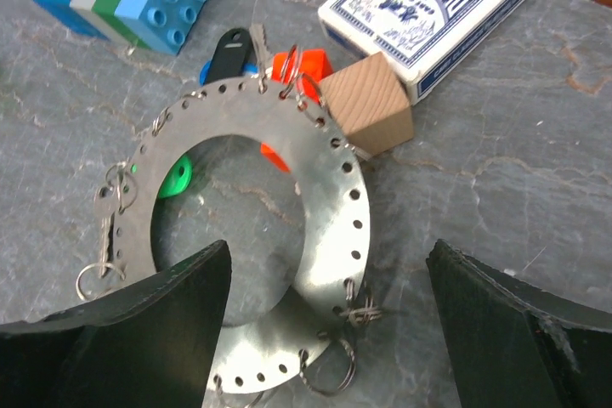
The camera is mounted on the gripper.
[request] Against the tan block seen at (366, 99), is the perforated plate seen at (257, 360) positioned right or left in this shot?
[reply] left
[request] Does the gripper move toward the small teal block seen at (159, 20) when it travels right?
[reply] no
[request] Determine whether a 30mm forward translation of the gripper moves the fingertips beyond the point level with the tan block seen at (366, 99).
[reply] no
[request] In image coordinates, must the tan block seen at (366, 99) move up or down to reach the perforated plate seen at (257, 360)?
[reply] down
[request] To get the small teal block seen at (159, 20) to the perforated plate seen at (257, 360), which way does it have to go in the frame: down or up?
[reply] down
